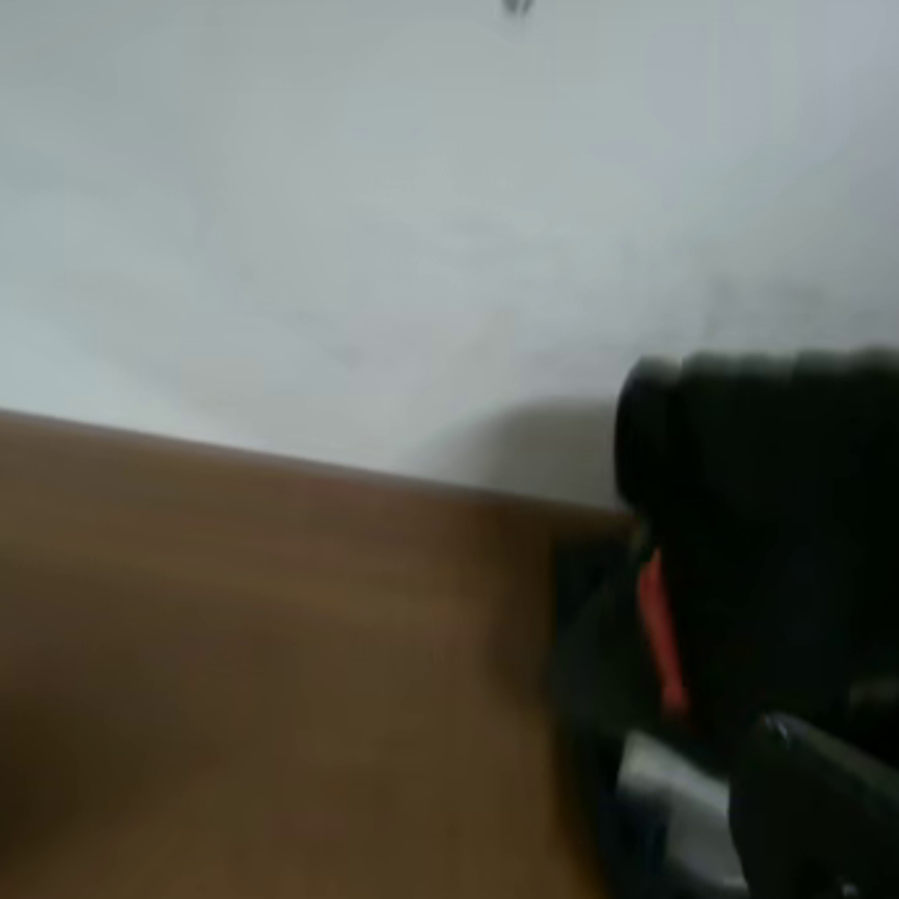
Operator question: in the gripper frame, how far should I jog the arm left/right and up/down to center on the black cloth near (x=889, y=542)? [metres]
Right: 0.217 metres and down: 0.103 metres.

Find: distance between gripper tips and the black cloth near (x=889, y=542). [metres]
0.324 metres.

